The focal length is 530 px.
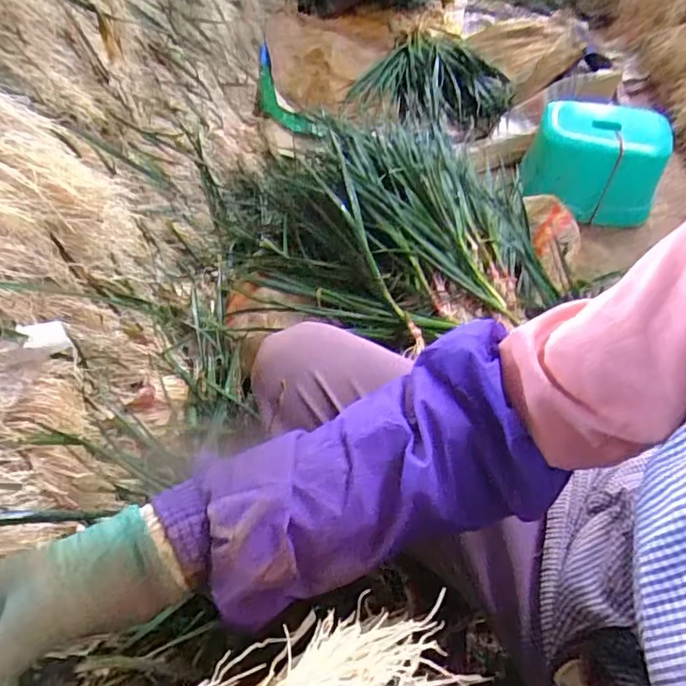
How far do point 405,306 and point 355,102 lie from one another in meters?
1.020

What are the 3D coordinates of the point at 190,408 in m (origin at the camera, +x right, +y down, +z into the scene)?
(-0.197, 0.085, 0.692)

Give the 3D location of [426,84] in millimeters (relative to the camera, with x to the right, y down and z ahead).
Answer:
(245, -753, 1559)

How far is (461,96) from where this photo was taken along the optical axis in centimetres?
150.6

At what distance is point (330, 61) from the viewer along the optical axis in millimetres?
1525

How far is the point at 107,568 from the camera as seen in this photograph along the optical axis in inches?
10.53

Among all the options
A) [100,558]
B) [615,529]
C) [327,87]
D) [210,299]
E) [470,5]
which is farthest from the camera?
[470,5]

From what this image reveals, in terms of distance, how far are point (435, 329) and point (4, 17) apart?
55.1cm

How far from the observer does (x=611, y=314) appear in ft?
0.914

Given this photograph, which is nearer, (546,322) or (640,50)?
(546,322)

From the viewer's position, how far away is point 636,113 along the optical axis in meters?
1.138

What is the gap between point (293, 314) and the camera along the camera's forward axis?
76.1 cm

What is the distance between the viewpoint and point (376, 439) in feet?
1.073

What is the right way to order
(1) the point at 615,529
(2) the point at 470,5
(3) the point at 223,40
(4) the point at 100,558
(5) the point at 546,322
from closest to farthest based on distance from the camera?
(4) the point at 100,558 → (5) the point at 546,322 → (1) the point at 615,529 → (3) the point at 223,40 → (2) the point at 470,5

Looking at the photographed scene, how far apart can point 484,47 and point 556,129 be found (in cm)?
65.3

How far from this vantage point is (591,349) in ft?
0.932

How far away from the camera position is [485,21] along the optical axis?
1.805m

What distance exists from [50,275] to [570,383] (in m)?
0.428

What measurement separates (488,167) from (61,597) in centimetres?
122.6

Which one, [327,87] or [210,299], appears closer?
[210,299]

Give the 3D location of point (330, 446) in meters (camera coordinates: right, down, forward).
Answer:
(-0.008, 0.064, 0.328)

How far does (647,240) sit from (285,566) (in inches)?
46.62

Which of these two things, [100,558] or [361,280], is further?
[361,280]
